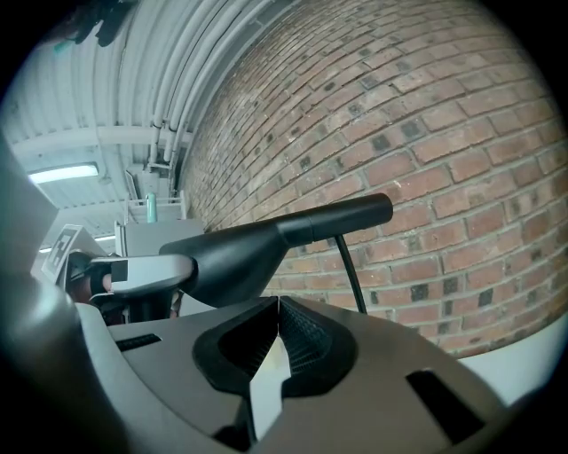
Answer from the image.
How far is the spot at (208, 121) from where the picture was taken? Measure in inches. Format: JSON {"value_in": 33}
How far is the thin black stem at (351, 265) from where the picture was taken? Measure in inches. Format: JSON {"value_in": 6}
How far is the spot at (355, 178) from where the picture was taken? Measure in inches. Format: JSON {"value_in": 11}
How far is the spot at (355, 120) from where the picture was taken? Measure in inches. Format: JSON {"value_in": 10}
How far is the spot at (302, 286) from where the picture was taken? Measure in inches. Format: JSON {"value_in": 17}
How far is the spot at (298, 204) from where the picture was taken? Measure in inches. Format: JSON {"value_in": 16}
